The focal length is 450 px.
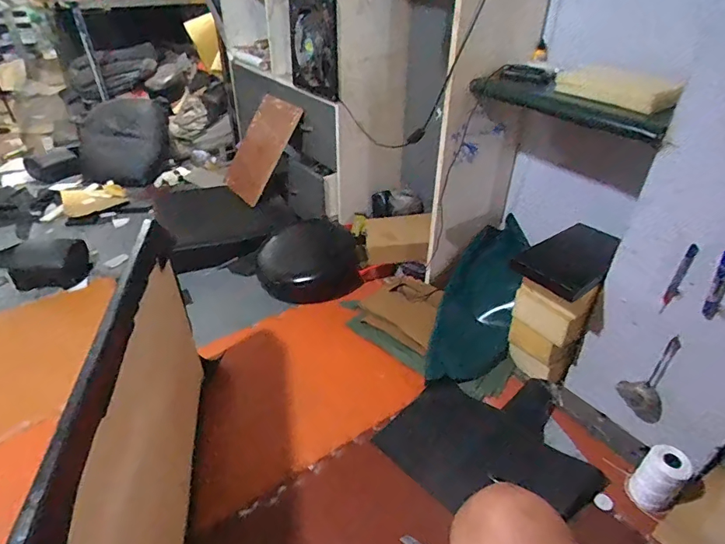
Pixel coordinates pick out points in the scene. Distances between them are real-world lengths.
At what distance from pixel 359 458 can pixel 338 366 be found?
27.3 centimetres

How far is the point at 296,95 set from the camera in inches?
62.75

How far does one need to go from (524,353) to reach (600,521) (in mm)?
378

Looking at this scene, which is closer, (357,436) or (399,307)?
(357,436)

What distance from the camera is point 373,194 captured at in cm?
162.3

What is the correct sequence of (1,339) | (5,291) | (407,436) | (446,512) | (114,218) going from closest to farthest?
(446,512) < (407,436) < (1,339) < (5,291) < (114,218)

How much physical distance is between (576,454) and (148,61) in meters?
2.252

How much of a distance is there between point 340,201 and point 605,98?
94.9 centimetres

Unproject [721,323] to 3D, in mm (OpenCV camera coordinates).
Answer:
(626, 90, 777)

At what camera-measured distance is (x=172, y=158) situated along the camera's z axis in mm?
2037

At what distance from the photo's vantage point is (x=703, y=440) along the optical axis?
2.837 feet

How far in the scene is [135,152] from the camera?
1.924 m

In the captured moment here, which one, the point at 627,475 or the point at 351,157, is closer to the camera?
the point at 627,475

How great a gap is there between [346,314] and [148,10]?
1653 millimetres

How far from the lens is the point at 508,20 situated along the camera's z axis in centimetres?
101.2

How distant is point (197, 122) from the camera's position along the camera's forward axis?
2075mm

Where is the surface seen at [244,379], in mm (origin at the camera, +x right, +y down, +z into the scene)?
(-296, 269, 1122)

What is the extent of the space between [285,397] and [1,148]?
2.218 m

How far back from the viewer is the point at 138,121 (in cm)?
186.3

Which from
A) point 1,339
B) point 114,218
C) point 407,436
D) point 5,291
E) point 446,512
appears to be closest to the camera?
point 446,512

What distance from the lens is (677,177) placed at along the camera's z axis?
0.778 m

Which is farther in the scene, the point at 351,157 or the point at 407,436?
the point at 351,157

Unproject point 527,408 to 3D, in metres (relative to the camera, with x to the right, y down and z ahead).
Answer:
(0.398, 0.329, 1.078)
